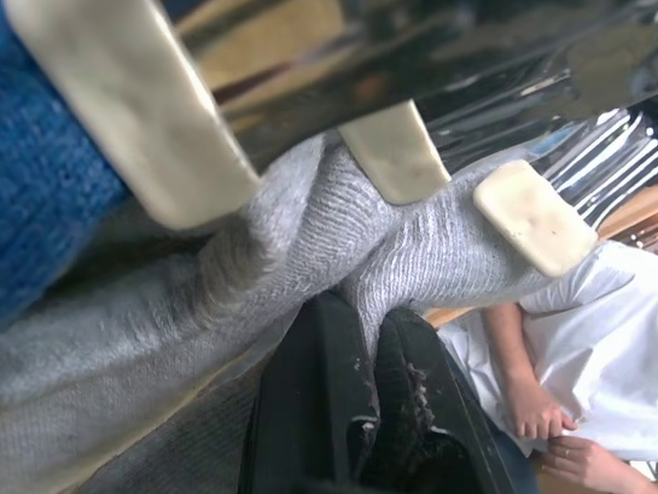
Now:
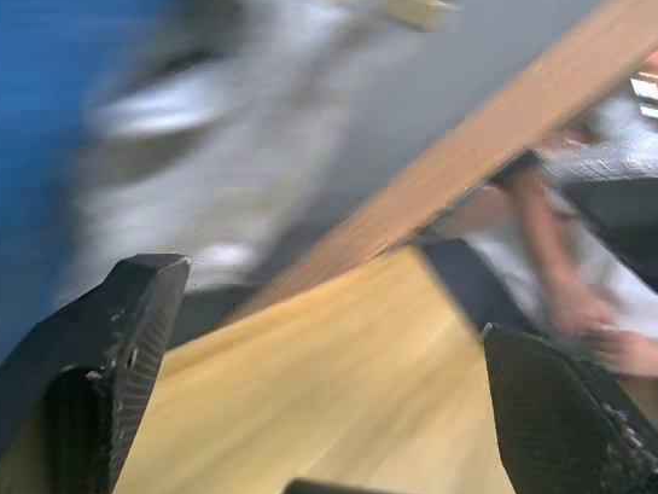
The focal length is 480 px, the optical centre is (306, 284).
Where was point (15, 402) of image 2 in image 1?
on the gripper
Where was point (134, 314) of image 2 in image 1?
on the gripper
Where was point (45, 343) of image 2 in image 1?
on the gripper
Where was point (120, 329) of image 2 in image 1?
on the gripper
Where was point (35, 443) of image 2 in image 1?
on the gripper
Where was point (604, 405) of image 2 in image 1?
on the gripper
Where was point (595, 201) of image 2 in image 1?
moved
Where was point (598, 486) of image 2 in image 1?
on the gripper
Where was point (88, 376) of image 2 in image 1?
on the gripper
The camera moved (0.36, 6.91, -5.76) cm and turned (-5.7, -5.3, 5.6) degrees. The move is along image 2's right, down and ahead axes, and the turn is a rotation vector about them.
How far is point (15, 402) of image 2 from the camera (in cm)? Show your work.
Same point in image 1: it moves with the camera, so can't triangulate
Estimated depth ≈ 5.6 cm
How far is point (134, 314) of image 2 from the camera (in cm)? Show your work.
Same point in image 1: it moves with the camera, so can't triangulate
Estimated depth ≈ 7.0 cm
